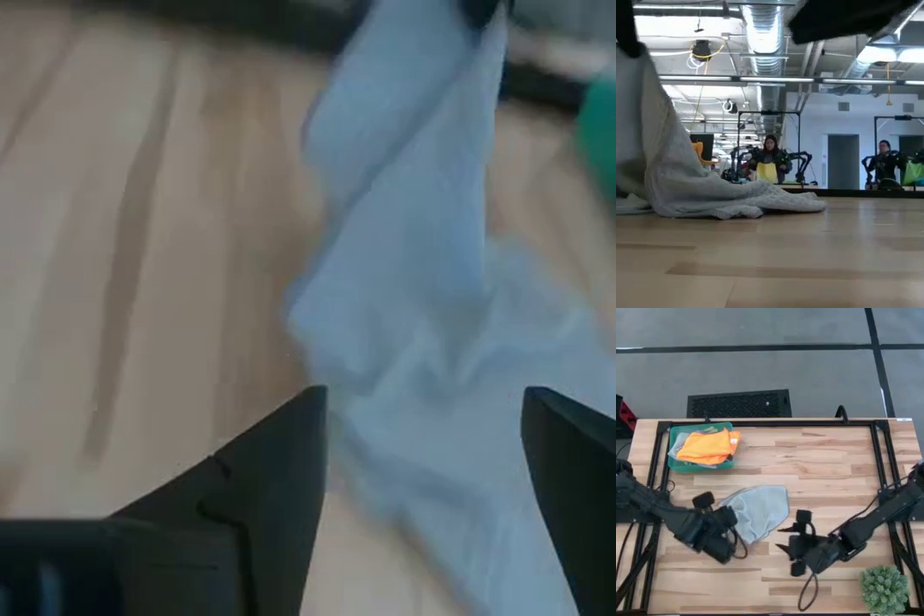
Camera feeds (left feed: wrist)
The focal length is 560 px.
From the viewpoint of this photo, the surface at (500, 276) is 35.8 cm away.
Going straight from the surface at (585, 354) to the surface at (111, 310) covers 27.8 cm.
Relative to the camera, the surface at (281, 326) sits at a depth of 30.7 cm.
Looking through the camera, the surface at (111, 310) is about 29.2 cm away.
